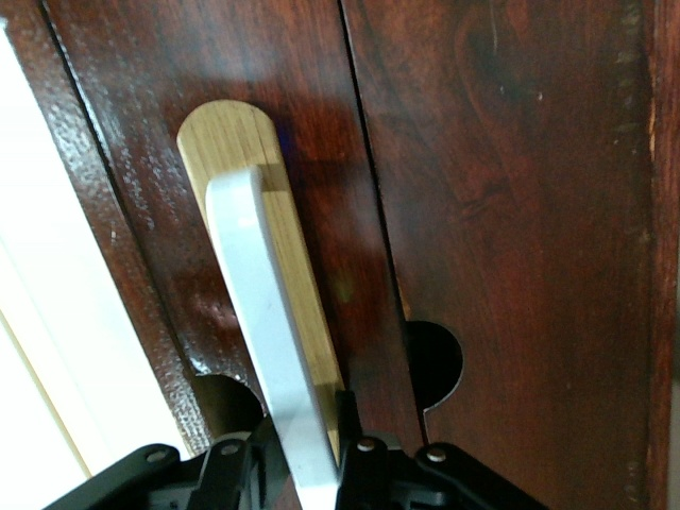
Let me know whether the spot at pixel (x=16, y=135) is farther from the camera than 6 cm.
Yes.
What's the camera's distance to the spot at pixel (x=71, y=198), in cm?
Around 13.4 cm.
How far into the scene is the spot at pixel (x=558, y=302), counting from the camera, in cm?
It's about 16.0 cm away.
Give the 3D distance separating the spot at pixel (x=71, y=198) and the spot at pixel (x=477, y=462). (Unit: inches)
Looks like 5.7 in.
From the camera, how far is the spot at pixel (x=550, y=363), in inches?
The spot at pixel (x=550, y=363) sits about 6.6 in away.
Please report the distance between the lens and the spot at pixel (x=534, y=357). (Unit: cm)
Around 16.6 cm.
